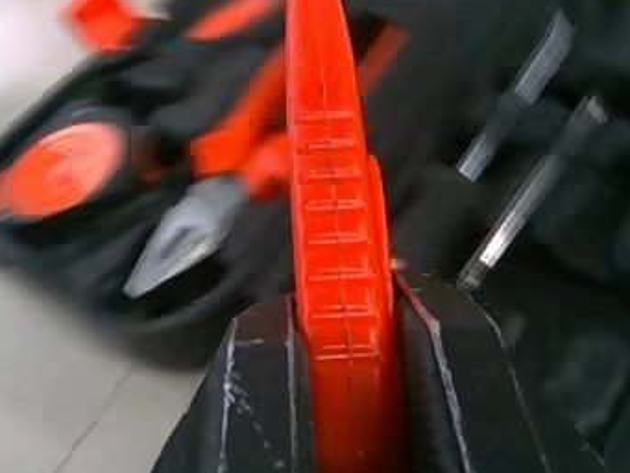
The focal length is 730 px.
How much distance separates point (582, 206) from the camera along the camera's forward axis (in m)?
0.194

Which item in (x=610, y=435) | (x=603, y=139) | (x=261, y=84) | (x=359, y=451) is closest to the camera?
(x=359, y=451)

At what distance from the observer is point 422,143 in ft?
0.709

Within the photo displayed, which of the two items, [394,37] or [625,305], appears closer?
[625,305]

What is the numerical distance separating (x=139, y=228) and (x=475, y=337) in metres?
0.166

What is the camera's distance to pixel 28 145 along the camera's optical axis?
0.870ft

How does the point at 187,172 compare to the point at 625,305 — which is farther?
the point at 187,172

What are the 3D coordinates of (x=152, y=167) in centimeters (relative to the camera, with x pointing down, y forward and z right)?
(-2.3, 24.5, -5.5)

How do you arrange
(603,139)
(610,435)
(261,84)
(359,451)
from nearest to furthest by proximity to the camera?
(359,451)
(610,435)
(603,139)
(261,84)

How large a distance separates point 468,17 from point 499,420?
0.203m

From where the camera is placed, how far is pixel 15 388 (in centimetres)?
22.6

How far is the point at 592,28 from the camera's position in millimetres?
235

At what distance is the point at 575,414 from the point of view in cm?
15.3

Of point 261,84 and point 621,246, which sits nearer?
point 621,246

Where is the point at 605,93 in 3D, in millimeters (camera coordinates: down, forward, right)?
(-42, 220, 85)

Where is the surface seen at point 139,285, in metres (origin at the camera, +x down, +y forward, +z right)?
(0.014, 0.210, -0.051)

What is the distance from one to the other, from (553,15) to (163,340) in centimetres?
16.5

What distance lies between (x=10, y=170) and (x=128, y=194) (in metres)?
0.053

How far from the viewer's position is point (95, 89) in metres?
0.283

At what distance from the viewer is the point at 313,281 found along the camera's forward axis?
8.5 centimetres

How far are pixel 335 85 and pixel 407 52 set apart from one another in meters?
0.134

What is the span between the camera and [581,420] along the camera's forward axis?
15.2cm
